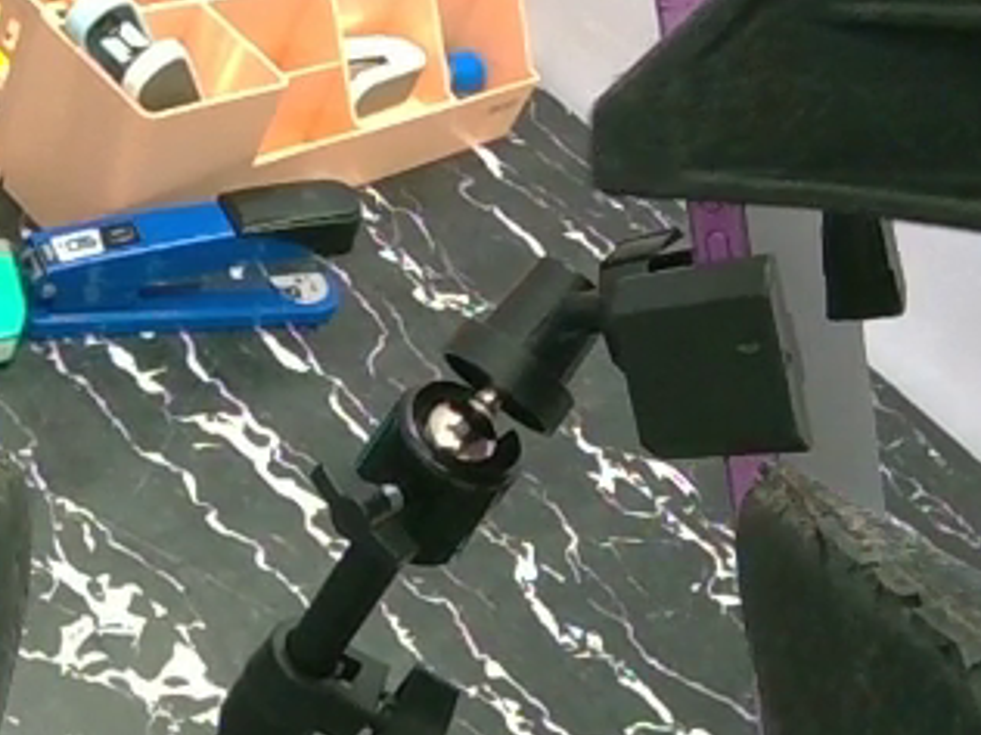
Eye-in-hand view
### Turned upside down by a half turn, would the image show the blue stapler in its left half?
No.

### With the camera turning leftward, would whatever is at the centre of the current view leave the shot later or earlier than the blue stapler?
Earlier.

